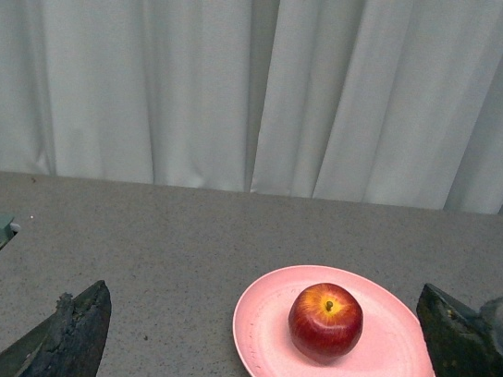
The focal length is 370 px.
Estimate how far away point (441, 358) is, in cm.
8.8
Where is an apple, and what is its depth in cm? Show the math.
Position in the image: (325, 314)
Edge pixels: (308, 357), (342, 288)
Size in the image = √((342 − 308)² + (357 − 288)²) = 77 px
Real size ≈ 8.2 cm
Depth = focal length × real size ÷ size in the image = 370 × 8.2 ÷ 77 = 39.4 cm
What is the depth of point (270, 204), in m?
0.710
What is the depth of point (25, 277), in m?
0.503
